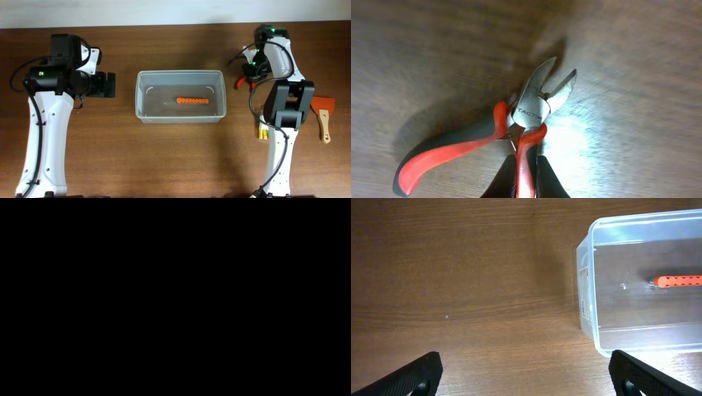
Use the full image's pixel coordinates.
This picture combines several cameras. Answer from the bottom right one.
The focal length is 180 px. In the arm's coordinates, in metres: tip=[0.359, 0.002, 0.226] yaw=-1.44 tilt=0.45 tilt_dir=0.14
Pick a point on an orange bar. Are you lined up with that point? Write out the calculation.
Orange bar: at (679, 281)
Going straight down, the gripper lands at: (526, 315)
Offset right in the image ≈ 0.264 m
Offset up in the image ≈ 0.066 m
Image right, in the arm's axes = (cos(yaw), sin(yaw)) = (cos(-1.44), sin(-1.44)) = (0.130, -0.991)
Image up, in the arm's axes = (-sin(yaw), cos(yaw)) = (0.991, 0.130)
Move = offset right * image right + offset up * image up = 0.264 * (0.130, -0.991) + 0.066 * (0.991, 0.130) = (0.100, -0.253) m
Goal = tip + move = (0.359, 0.002) + (0.100, -0.253) = (0.459, -0.251) m
Distance to move = sqrt(0.100^2 + (-0.253)^2) = 0.272 m
Lined up (within 0.02 m)? 0.272 >= 0.02, so no
